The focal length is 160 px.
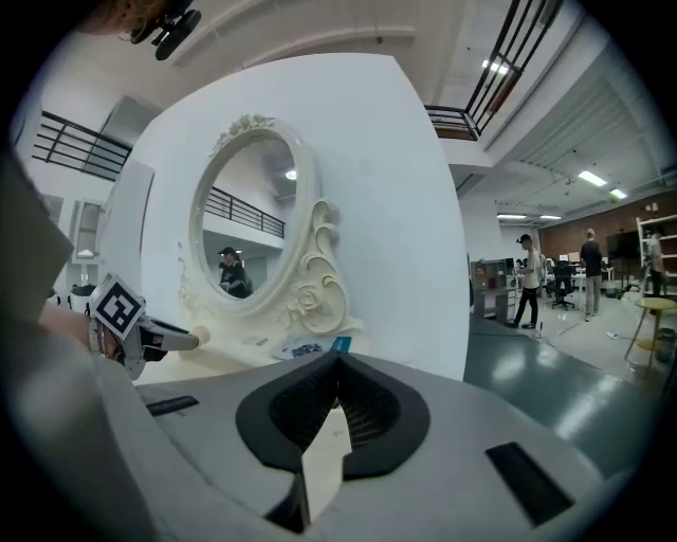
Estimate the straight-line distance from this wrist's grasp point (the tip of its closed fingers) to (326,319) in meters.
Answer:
0.26

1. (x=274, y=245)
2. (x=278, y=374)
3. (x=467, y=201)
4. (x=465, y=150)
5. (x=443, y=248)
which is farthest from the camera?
(x=467, y=201)

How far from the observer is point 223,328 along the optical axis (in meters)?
0.42

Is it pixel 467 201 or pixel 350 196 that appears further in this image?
pixel 467 201

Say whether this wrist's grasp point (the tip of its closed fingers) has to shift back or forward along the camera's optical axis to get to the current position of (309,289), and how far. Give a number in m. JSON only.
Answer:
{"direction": "forward", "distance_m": 0.245}

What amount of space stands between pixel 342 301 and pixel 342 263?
0.10m

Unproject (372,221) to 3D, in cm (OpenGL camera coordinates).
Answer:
(8.6, 12.4, -39.2)

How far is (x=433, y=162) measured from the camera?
0.37m

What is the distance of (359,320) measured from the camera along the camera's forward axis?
36.7 centimetres

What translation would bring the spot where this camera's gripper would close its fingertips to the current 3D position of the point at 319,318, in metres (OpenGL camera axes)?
(-0.037, -0.057, -0.250)

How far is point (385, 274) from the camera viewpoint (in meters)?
0.38

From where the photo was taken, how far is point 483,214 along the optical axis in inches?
108.10

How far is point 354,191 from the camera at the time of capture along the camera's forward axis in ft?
1.31

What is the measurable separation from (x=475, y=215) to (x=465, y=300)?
3.84 m

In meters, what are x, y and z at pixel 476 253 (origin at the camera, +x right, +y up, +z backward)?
(2.917, 0.361, -2.770)

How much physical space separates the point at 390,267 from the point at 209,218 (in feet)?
2.17

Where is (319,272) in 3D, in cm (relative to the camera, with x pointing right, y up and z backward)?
(-4.4, -0.5, -36.0)

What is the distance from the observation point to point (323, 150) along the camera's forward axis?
41.6 cm

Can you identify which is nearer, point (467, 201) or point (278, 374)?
point (278, 374)

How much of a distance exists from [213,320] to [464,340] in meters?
0.76

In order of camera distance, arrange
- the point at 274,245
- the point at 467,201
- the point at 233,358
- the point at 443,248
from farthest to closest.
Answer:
the point at 467,201 → the point at 274,245 → the point at 443,248 → the point at 233,358

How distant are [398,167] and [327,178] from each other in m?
0.20

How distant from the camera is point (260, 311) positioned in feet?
1.26

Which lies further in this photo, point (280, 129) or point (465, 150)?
point (465, 150)

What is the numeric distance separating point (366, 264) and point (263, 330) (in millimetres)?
320

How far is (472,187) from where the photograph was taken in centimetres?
231.7

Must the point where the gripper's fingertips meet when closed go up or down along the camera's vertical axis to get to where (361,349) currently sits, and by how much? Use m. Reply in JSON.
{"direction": "down", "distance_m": 0.105}
